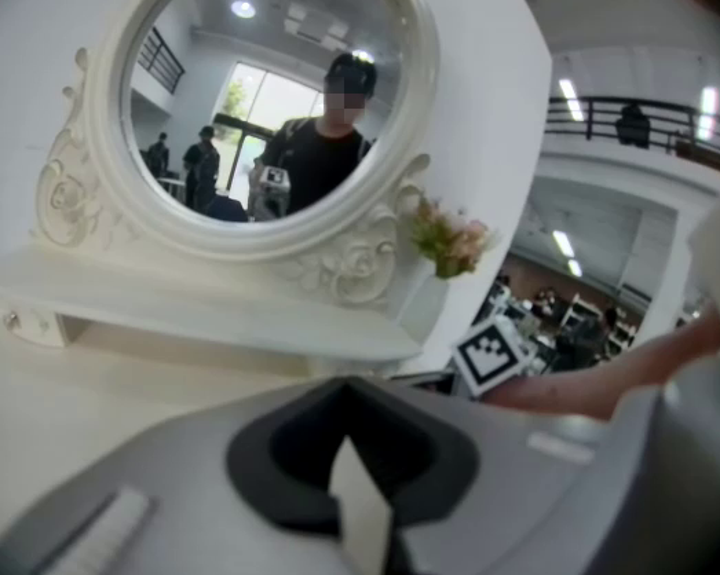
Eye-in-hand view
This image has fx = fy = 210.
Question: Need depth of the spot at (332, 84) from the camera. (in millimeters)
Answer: 237 millimeters, roughly.

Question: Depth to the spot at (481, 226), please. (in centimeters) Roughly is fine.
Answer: Looks like 35 centimeters.

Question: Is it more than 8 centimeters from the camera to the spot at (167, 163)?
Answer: Yes.

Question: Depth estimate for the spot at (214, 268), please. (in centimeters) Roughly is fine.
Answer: About 27 centimeters.

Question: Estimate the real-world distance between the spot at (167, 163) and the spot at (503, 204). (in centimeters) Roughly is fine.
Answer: Looks like 79 centimeters.

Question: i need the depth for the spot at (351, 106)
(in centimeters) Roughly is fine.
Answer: The depth is 26 centimeters.

